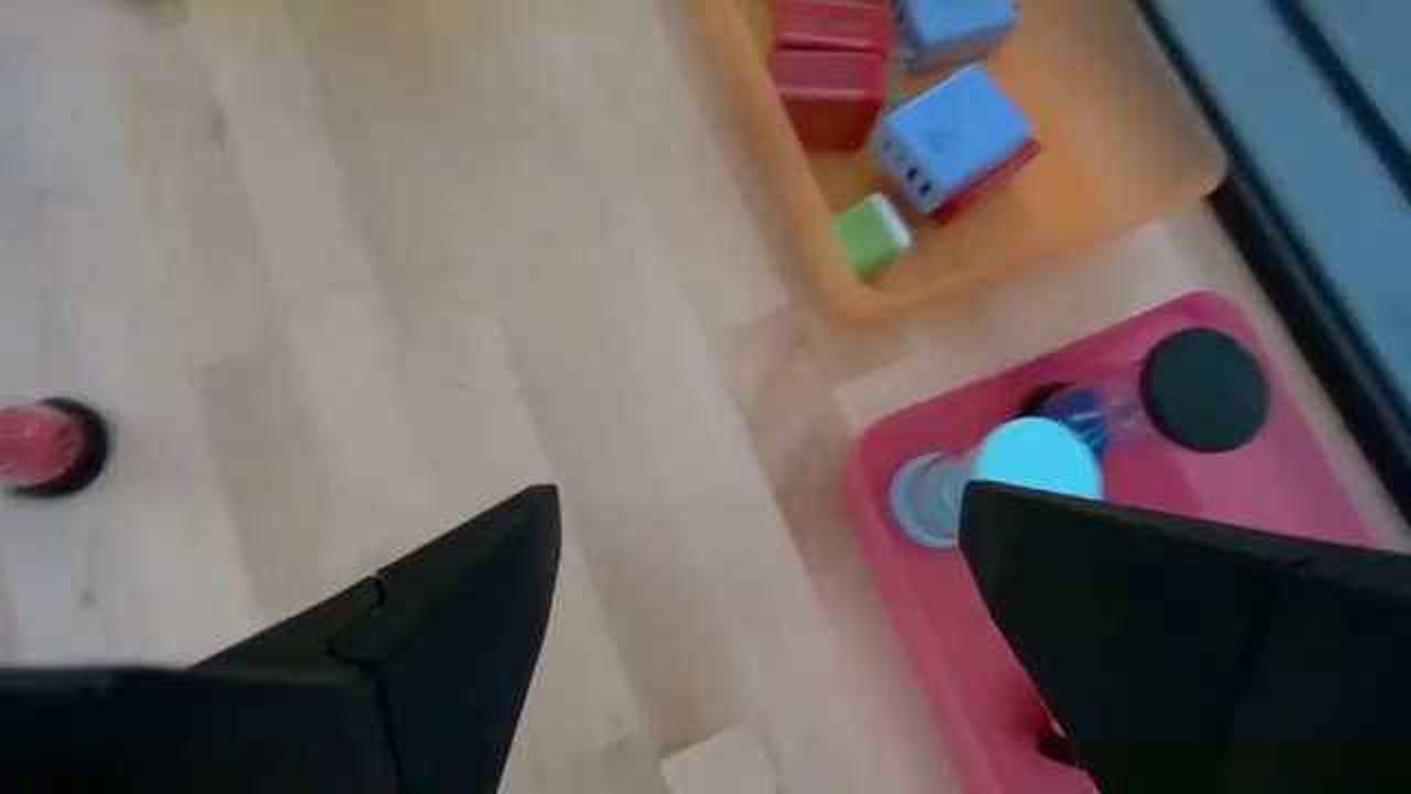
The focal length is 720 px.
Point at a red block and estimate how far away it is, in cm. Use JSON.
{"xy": [830, 84], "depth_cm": 34.0}
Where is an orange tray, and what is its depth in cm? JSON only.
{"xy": [1129, 164], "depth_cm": 36.5}
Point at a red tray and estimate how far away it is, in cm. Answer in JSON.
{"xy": [1266, 486], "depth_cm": 31.6}
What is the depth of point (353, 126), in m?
0.371
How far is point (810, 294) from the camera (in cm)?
36.5
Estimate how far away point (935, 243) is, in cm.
37.0
